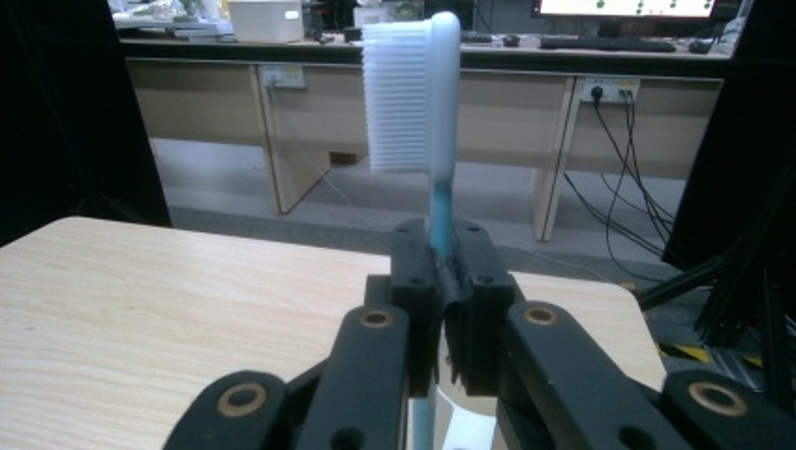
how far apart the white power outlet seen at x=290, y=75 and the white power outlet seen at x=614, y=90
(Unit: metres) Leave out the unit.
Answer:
1.153
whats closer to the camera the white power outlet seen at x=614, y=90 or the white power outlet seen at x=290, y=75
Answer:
white power outlet seen at x=614, y=90
